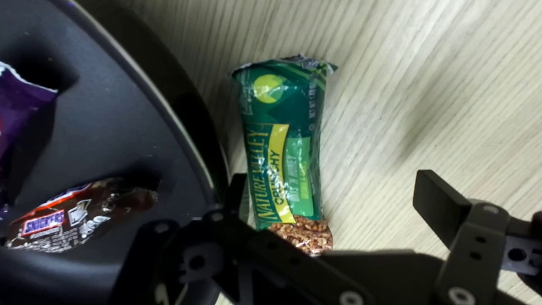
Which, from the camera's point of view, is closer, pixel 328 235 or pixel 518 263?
pixel 518 263

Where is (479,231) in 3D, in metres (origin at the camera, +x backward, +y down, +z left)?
(-0.098, 0.025, -0.065)

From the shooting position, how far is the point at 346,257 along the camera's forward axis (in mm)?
97

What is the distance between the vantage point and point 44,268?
0.822 feet

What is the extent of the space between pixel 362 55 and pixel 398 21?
2.2cm

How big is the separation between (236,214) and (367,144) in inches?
3.76

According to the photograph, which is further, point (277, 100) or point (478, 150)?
point (478, 150)

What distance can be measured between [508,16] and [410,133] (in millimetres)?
68

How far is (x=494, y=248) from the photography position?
91mm

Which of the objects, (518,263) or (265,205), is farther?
(265,205)

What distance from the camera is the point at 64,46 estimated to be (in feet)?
0.540

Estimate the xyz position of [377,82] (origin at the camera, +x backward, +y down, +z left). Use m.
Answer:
(-0.163, -0.037, -0.055)

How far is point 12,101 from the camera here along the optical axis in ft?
0.556

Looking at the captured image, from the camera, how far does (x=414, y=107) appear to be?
16.7 centimetres

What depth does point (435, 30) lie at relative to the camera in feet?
0.483

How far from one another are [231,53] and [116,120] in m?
0.081

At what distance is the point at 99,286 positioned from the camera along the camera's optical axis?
0.824ft

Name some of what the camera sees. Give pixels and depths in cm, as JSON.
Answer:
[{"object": "pan", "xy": [123, 127], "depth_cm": 18.9}, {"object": "desk", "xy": [465, 105], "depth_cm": 16.2}, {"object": "green bar", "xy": [288, 161], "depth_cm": 16.0}]
